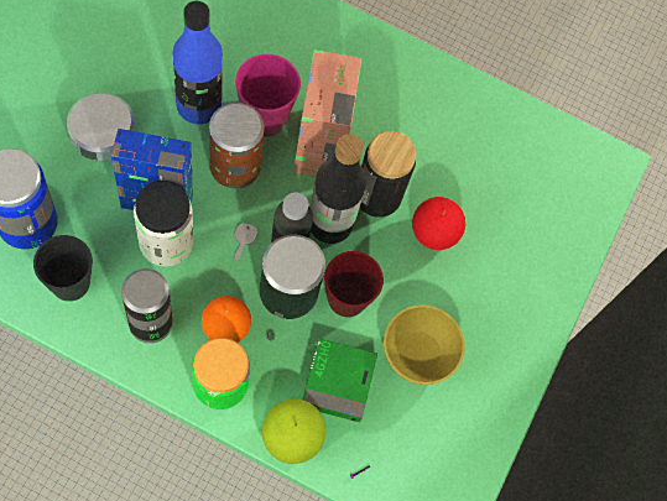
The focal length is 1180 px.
the can located at <291, 276> observed depth: 1.37 m.
the box located at <326, 109> camera depth: 1.39 m.
viewer distance to the key located at <244, 236>: 1.50 m.
